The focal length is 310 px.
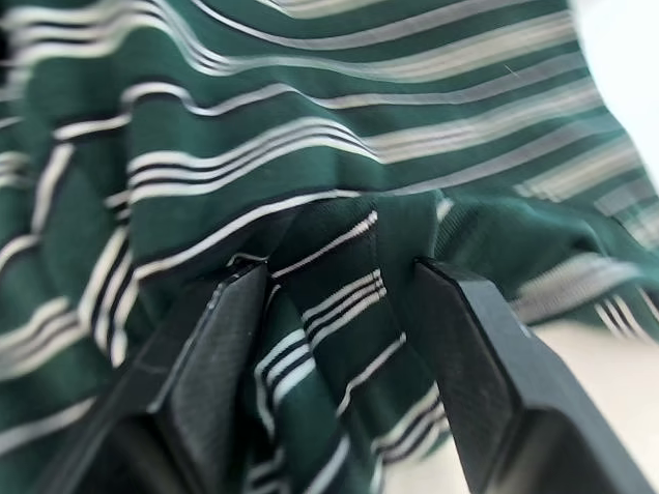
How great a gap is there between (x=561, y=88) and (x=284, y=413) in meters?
0.175

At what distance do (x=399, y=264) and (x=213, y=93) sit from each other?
0.075 meters

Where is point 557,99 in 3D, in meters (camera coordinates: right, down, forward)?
(0.101, -0.065, 0.141)

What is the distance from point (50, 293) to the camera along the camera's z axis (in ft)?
0.244

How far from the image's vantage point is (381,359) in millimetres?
95

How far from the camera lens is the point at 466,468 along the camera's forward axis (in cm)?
6.5

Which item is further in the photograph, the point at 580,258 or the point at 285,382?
the point at 580,258

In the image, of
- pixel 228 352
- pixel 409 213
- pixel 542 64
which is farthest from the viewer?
pixel 542 64

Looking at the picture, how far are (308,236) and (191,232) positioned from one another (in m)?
0.032

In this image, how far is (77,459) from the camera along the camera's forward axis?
0.045 metres

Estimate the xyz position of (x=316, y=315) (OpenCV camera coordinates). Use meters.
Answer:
(-0.004, 0.021, 0.095)

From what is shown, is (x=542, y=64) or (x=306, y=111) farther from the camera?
(x=542, y=64)

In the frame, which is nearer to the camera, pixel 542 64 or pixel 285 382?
pixel 285 382

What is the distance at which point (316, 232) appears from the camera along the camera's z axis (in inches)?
3.69

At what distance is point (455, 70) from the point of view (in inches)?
5.39

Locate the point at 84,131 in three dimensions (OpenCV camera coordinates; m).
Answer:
(-0.062, -0.029, 0.081)

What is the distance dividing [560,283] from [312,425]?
0.093 metres

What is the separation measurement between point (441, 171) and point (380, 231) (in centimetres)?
4.1

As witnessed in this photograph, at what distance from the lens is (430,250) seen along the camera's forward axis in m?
0.100

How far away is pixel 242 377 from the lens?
76 millimetres

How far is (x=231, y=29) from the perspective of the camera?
110 mm

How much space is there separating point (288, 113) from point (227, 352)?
0.236ft

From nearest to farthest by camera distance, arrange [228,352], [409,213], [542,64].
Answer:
[228,352] < [409,213] < [542,64]
